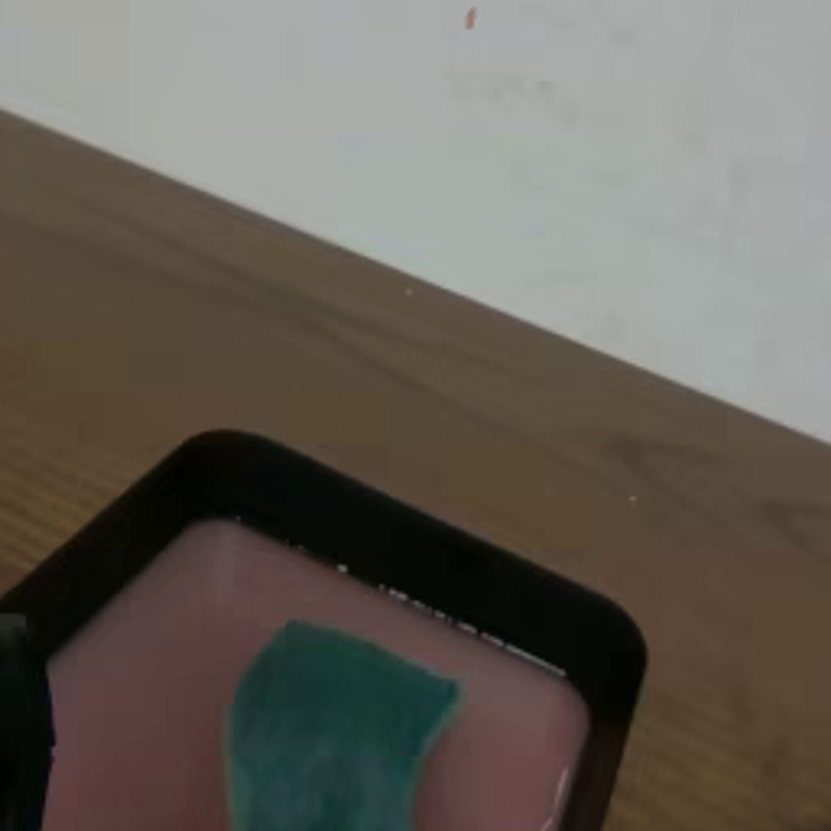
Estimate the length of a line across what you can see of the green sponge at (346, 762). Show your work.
True size: about 5.6 cm
Endpoints: (228, 751), (415, 769)
Size in the image = sqrt((415 - 228)^2 + (769 - 751)^2) = 188 px
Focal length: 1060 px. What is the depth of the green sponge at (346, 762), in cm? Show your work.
Distance from the camera = focal length * true size / size in the image = 1060 * 5.6 / 188 = 31.6 cm
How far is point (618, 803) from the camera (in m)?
0.36
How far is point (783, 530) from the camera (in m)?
0.53
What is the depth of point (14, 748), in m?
0.09
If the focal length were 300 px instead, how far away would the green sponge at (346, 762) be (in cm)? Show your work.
Distance from the camera = focal length * true size / size in the image = 300 * 5.6 / 188 = 8.9 cm
